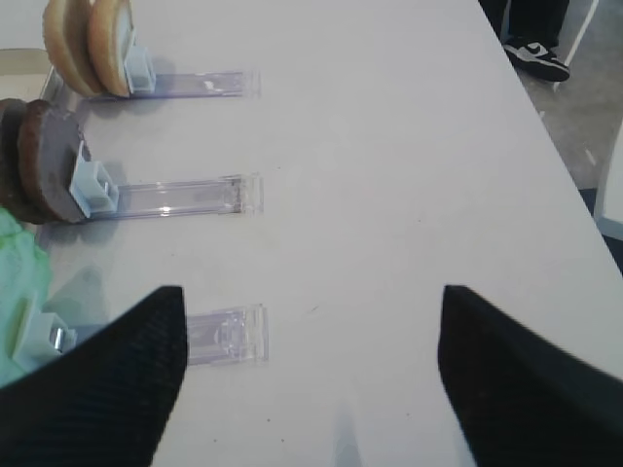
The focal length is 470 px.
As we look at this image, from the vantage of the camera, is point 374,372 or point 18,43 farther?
point 18,43

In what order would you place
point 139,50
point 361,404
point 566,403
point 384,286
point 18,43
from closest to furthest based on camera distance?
point 566,403 → point 361,404 → point 384,286 → point 139,50 → point 18,43

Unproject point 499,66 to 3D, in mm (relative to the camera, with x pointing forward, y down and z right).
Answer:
(485, -154, 188)

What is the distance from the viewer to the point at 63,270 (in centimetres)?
31.4

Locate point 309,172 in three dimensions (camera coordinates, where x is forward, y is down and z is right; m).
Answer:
(0.382, -0.037, -0.004)

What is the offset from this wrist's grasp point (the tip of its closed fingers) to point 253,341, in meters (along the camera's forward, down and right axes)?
(0.171, 0.051, -0.037)

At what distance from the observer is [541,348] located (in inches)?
3.43

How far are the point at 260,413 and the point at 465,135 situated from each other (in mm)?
289

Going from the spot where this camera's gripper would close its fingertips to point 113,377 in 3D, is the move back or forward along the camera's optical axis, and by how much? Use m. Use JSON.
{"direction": "back", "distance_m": 0.042}

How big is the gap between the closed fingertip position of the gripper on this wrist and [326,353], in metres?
0.179

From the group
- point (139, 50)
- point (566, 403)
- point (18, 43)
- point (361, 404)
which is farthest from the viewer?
point (18, 43)

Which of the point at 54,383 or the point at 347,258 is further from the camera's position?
the point at 347,258

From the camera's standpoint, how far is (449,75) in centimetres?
47.3

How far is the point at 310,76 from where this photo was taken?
0.460 metres

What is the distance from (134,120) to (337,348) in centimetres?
25.8

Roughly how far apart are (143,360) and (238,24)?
0.470 metres

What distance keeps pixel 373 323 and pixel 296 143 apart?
0.171m

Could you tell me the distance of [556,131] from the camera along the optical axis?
4.962 feet

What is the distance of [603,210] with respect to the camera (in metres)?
0.395

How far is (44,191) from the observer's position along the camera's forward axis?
274 mm

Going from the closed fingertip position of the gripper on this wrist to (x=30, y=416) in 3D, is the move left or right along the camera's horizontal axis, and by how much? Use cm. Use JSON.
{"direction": "left", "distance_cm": 3.7}

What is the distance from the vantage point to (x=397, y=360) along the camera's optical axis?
29.3cm

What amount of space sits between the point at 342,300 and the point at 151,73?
25.5 centimetres

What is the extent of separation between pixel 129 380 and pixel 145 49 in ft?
1.381

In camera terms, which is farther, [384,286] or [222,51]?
[222,51]

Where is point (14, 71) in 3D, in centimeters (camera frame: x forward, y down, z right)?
(42.3, -13.0, -26.5)

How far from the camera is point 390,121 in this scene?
1.398 feet
